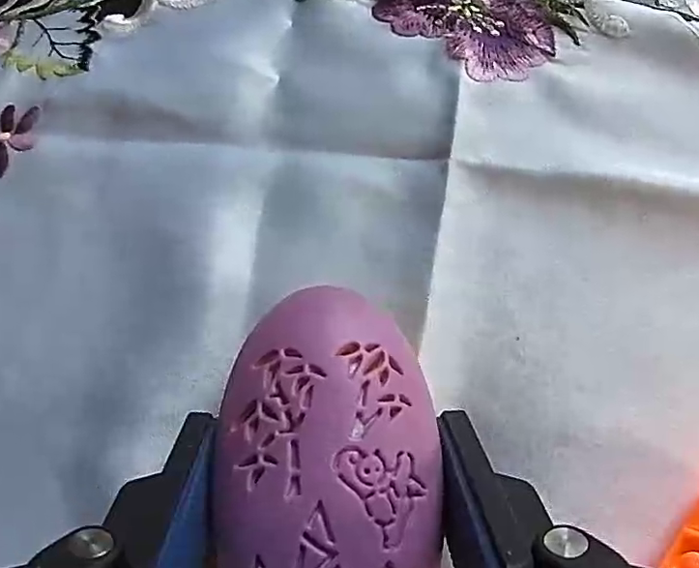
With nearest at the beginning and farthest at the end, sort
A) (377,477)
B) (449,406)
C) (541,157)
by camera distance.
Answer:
(377,477) → (449,406) → (541,157)

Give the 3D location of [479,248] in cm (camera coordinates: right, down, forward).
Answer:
(3.1, -0.8, 13.8)

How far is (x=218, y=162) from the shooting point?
0.153 metres

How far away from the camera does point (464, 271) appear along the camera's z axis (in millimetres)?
136

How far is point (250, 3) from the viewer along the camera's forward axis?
7.06 inches

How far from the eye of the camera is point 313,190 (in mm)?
148

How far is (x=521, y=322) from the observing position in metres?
0.130

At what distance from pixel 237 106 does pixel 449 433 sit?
107 millimetres

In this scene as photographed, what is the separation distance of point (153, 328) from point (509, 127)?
105mm

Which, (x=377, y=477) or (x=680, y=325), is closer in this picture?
(x=377, y=477)

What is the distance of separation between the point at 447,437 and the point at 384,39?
0.391 feet

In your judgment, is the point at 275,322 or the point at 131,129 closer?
the point at 275,322

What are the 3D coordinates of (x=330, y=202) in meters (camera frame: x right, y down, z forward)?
(-0.005, -0.020, 0.146)

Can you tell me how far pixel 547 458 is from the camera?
118mm

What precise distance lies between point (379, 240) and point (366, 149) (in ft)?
0.089

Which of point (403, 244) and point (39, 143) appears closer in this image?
point (403, 244)

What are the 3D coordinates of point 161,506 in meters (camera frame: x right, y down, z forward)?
(-0.029, 0.035, 0.086)

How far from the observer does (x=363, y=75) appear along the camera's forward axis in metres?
0.163

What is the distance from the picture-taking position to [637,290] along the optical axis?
0.132 metres

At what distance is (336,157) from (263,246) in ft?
0.101

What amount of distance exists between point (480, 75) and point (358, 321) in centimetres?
9.0

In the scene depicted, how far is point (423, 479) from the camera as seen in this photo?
9.9 cm

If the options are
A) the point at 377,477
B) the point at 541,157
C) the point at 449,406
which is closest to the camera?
the point at 377,477
